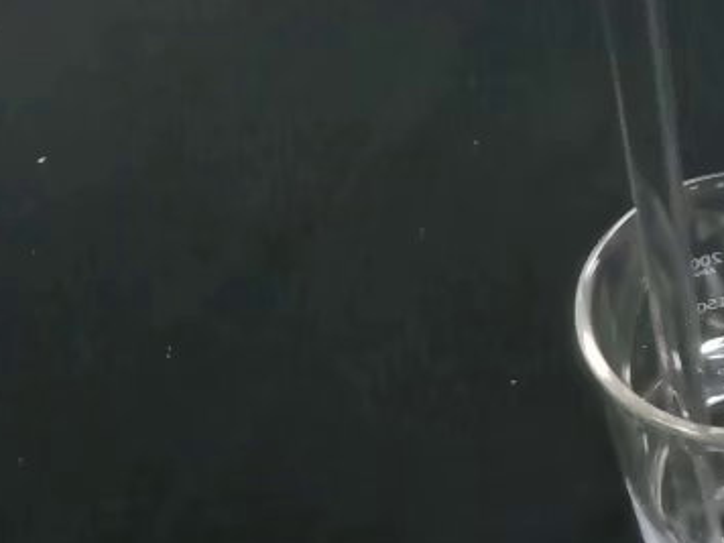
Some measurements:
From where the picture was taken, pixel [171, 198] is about 46 cm away.
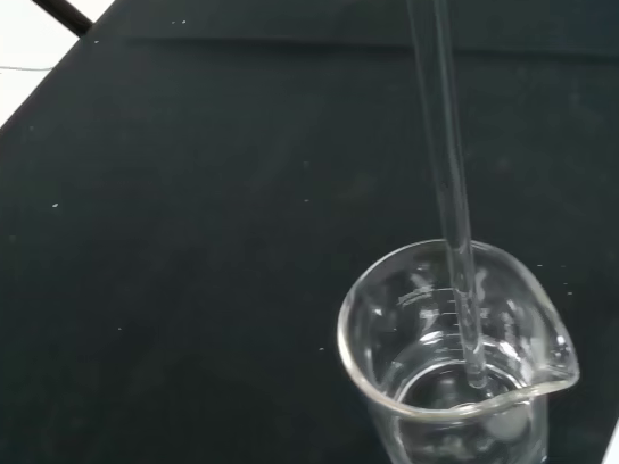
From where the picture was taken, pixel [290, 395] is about 34 cm away.
